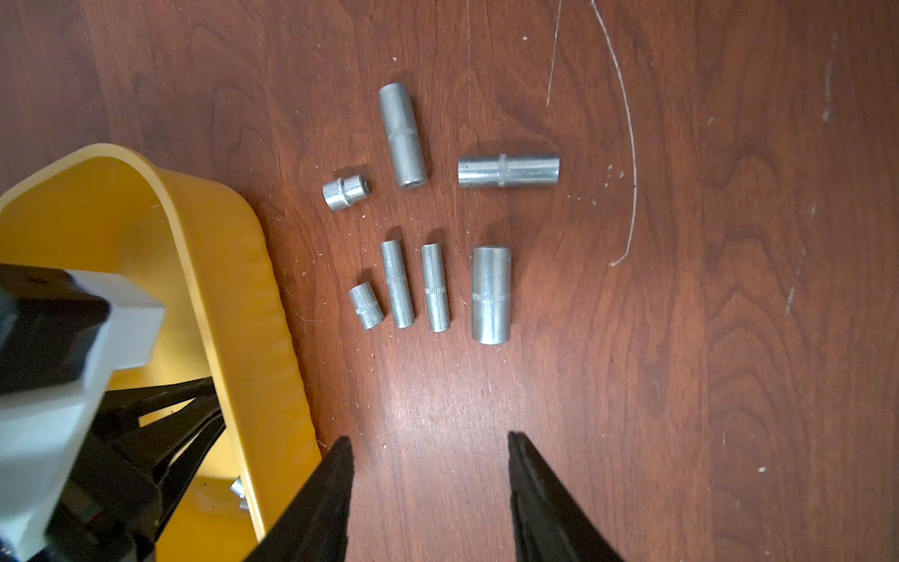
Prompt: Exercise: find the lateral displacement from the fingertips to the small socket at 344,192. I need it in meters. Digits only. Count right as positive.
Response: -0.052

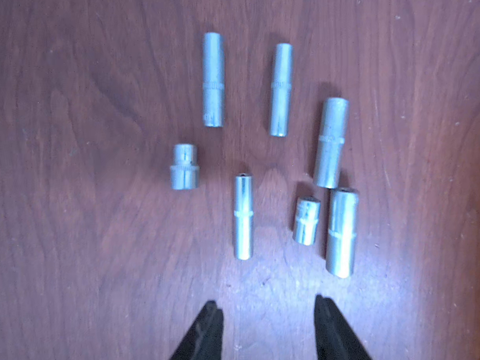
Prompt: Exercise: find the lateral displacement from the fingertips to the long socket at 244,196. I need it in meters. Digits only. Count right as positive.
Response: -0.017

